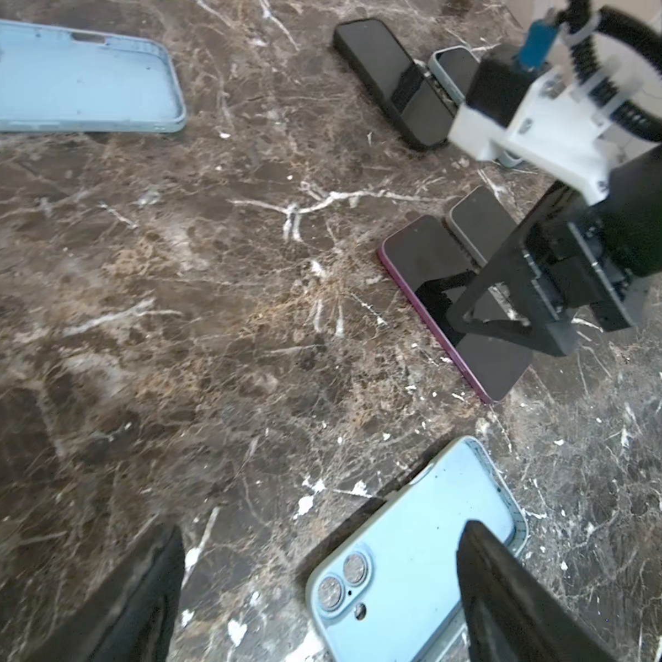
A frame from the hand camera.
Which way, left or right, should the black phone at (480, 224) be pushed, as seen from the camera, to bring it to the middle of the picture? left
Which direction, right or left, do you sweep the black phone to get it farther from the gripper, as the camera sees it? right
